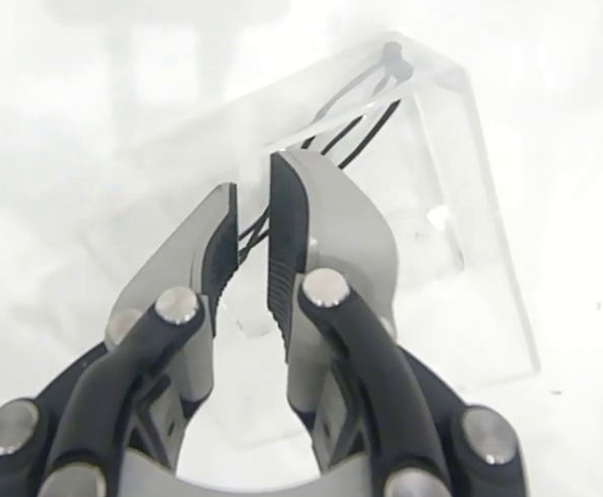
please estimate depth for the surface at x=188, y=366 approx. 8.2 centimeters
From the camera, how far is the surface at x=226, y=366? approx. 19.7 centimeters
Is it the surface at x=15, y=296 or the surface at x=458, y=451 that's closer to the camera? the surface at x=458, y=451
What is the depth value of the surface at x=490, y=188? approx. 15.6 centimeters
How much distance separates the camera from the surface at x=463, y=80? approx. 13.4 centimeters
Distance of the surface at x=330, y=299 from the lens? approx. 8.4 centimeters
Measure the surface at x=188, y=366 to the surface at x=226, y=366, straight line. approx. 11.8 centimeters
